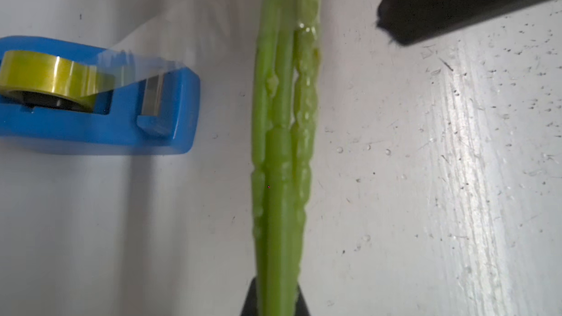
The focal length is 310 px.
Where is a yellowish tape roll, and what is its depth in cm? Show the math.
Location: (38, 78)
Edges: (48, 106), (59, 57)
Span in the image = √((59 − 48)² + (106 − 57)²) = 50 px
Real span ≈ 2.6 cm
Distance from the camera = focal length × real span / span in the image = 310 × 2.6 / 50 = 16.1 cm
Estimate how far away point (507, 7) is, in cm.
7.2
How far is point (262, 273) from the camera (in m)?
0.064
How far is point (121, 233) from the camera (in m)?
0.191
